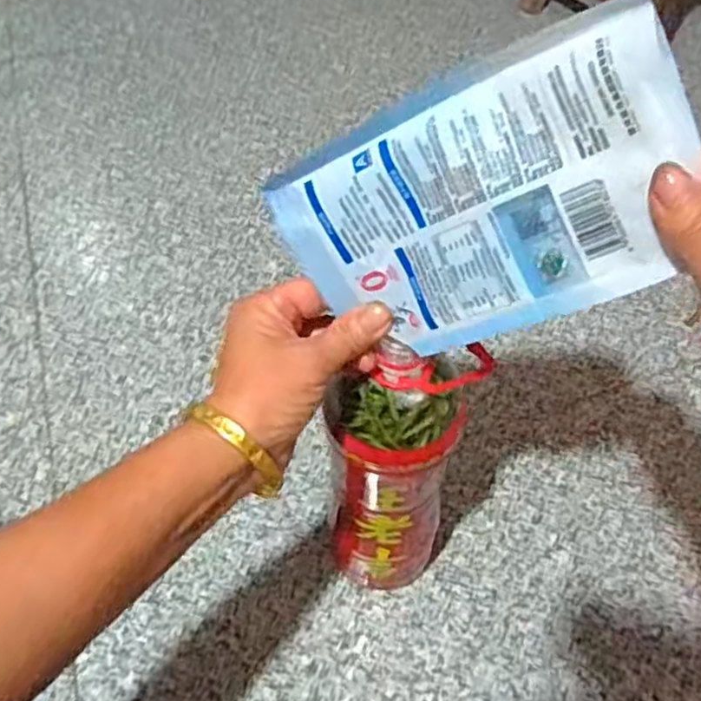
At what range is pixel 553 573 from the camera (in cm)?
61.0

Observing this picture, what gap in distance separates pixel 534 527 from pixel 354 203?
41.3 cm

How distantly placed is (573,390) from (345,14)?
2.563ft

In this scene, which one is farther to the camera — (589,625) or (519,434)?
(519,434)

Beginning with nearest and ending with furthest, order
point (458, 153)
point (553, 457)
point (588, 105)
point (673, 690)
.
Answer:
1. point (588, 105)
2. point (458, 153)
3. point (673, 690)
4. point (553, 457)

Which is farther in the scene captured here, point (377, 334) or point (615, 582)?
point (615, 582)

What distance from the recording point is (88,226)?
2.849 ft

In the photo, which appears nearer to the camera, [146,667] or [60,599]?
[60,599]

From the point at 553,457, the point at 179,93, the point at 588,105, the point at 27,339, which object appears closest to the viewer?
the point at 588,105

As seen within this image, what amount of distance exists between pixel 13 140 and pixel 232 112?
0.943 ft

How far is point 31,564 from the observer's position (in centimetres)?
28.2

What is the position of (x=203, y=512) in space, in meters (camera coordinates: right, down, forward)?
(-0.065, 0.073, 0.327)

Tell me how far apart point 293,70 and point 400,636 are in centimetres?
82.8

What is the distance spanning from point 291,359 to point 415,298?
0.226ft

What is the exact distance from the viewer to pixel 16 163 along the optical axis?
944 mm

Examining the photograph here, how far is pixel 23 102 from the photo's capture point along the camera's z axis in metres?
1.017

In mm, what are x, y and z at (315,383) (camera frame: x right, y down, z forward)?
(-16, 16, 344)

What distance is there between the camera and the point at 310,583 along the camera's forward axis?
61.2 centimetres

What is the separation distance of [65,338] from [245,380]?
0.498m

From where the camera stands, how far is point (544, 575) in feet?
1.999

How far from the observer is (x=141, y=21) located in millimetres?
1147

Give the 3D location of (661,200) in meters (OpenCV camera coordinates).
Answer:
(0.121, -0.058, 0.258)

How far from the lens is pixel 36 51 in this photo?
108.8 centimetres
